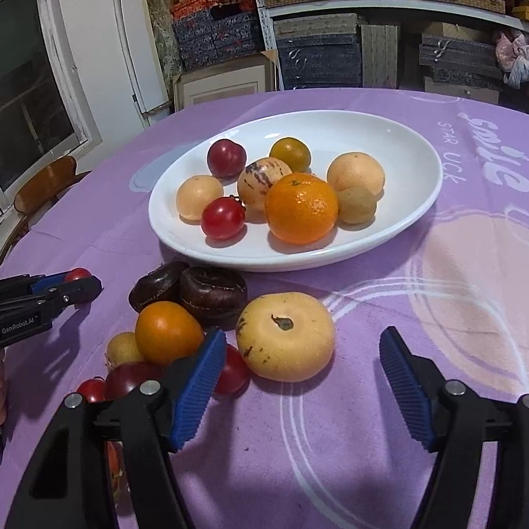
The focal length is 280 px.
The horizontal direction the large pale yellow fruit at (284, 335) must move in the image to reach the white oval plate at (411, 163) is right.
For the large pale yellow fruit at (284, 335) versus the white oval plate at (411, 163) in the camera frame, the vertical direction is down.
toward the tan round fruit at (353, 169), the camera-relative depth direction for the large pale yellow fruit at (284, 335): farther
Vertical direction in the photo, the tan round fruit at (353, 169) to the large pale yellow fruit at (284, 335): down.
With the white oval plate at (411, 163) as reference, camera depth of the large pale yellow fruit at (284, 335): closer.
